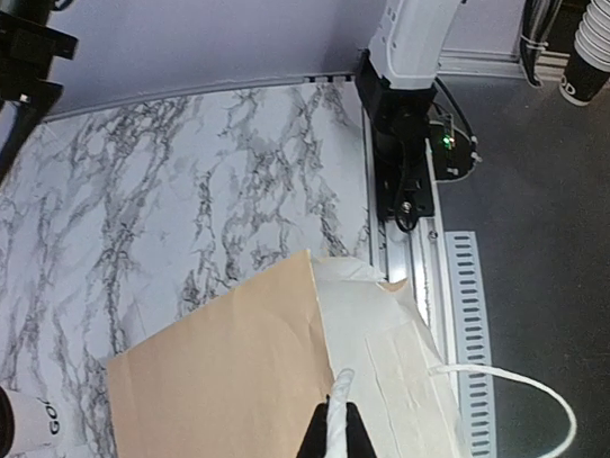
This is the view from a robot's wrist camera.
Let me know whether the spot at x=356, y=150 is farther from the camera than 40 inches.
No
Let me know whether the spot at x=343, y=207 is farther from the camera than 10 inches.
Yes
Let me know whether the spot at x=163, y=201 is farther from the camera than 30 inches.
No
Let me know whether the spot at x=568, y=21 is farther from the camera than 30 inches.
No
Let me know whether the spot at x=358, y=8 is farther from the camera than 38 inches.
No
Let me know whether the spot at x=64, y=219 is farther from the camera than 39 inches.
No
